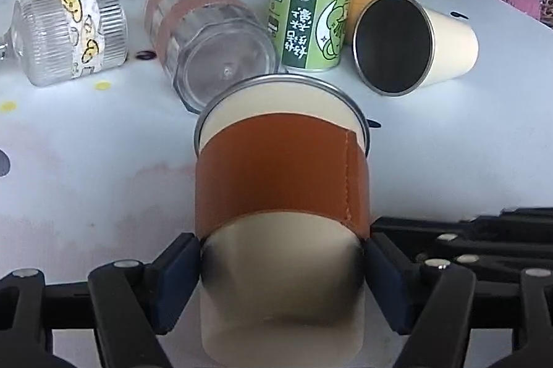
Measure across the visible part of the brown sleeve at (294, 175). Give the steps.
Real span ≈ 5.7 cm
Edge pixels: (196, 176), (368, 175)
Span in the image = √((368 − 196)² + (176 − 175)²) = 172 px
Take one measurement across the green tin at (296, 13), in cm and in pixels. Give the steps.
Real span ≈ 6.5 cm
Edge pixels: (269, 10), (346, 19)
Span in the image = √((346 − 269)² + (19 − 10)²) = 78 px
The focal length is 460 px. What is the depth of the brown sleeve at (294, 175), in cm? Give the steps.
Depth = focal length × real span ÷ span in the image = 460 × 5.7 ÷ 172 = 15.2 cm
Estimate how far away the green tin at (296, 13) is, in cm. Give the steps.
Depth = focal length × real span ÷ span in the image = 460 × 6.5 ÷ 78 = 38.3 cm
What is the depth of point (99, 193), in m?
0.23
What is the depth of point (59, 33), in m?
0.28
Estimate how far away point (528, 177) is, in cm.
30.0
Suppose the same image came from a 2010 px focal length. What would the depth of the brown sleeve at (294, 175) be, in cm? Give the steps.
Depth = focal length × real span ÷ span in the image = 2010 × 5.7 ÷ 172 = 66.6 cm
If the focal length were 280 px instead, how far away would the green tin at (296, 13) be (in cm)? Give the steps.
Depth = focal length × real span ÷ span in the image = 280 × 6.5 ÷ 78 = 23.3 cm
